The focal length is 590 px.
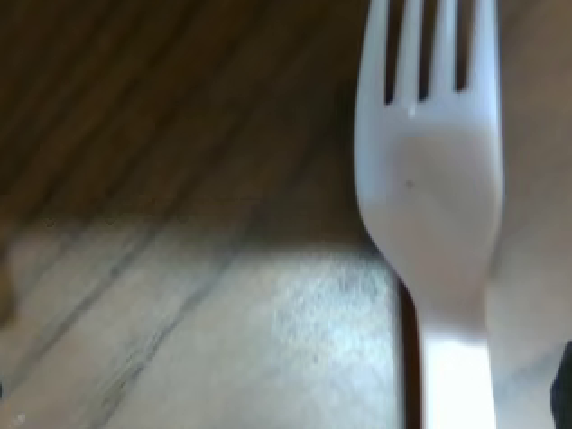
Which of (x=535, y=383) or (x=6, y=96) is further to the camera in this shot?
(x=535, y=383)

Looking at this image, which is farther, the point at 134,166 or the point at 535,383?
the point at 535,383

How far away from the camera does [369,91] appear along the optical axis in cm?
9.6

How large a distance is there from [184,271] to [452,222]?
49mm

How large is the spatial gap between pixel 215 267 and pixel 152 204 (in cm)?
1.6

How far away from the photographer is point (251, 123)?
0.098 m

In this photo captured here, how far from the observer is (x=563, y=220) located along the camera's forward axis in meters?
0.112

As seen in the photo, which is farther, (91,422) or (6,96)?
(91,422)

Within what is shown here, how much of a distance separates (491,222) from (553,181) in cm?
1.3

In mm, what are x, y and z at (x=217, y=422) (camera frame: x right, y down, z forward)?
(-14, 41, 118)

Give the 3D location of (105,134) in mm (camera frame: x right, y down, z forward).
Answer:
(-30, -13, 95)

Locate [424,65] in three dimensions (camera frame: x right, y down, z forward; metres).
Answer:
(0.023, -0.024, 0.095)

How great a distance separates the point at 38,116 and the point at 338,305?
0.206 ft

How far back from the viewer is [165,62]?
92mm

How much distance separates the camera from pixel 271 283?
109mm

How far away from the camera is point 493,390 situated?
12.4 centimetres

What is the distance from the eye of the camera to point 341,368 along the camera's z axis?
0.117m

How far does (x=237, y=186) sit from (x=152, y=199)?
0.015m

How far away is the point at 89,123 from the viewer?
94 mm

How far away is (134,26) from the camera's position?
0.090 meters
